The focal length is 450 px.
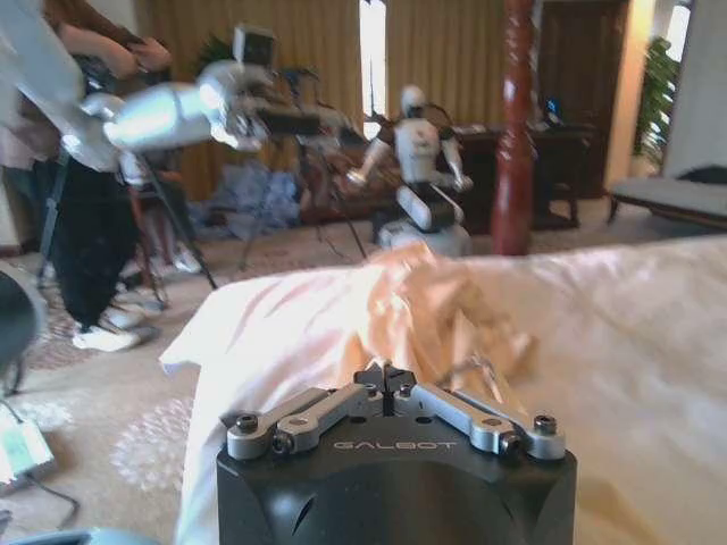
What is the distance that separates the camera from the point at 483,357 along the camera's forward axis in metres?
0.522

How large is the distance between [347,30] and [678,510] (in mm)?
5278

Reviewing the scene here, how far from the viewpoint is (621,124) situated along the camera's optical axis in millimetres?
4926

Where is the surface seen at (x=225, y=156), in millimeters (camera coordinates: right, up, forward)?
(-1343, 1210, 4468)

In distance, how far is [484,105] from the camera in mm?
5194

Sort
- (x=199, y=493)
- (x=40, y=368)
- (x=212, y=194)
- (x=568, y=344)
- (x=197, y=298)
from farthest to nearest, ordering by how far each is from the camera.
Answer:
(x=212, y=194) > (x=197, y=298) > (x=40, y=368) > (x=568, y=344) > (x=199, y=493)

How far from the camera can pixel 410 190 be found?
115.59 inches

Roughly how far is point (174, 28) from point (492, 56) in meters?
3.440

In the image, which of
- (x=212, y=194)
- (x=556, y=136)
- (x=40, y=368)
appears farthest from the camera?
(x=212, y=194)

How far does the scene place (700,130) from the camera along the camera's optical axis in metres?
3.751

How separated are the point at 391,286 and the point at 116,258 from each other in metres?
1.645

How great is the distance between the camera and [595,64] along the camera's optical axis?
4.641m

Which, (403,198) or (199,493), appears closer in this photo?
(199,493)

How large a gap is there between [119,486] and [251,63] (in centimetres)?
116.5

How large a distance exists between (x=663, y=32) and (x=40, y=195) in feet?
18.847

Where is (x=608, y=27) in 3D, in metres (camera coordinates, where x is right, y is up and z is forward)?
(2.572, 2.564, 4.539)

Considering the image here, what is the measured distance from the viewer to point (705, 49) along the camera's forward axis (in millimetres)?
3669

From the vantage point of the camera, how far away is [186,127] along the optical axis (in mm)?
631

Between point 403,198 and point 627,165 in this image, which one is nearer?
point 403,198

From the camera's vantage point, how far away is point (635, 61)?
15.428 feet

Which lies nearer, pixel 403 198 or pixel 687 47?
pixel 403 198

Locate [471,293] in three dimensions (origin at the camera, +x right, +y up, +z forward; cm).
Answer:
(17.3, -2.7, 67.9)

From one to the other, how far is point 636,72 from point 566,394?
557.7cm
